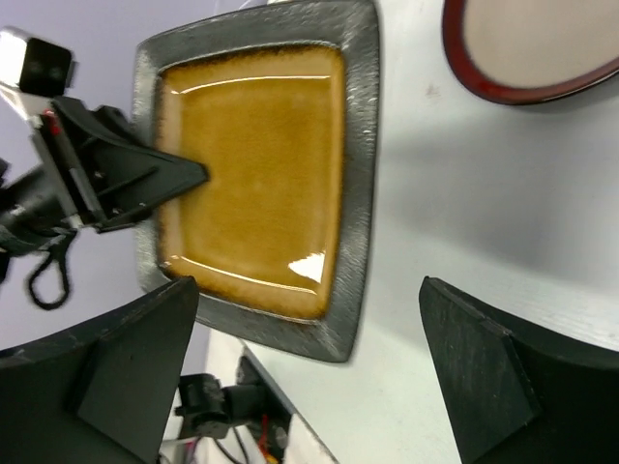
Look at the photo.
**Question:** Please check if the fingers are aligned to the plate at pixel (251, 174) within 2.3cm.
A. No
B. Yes
**Answer:** A

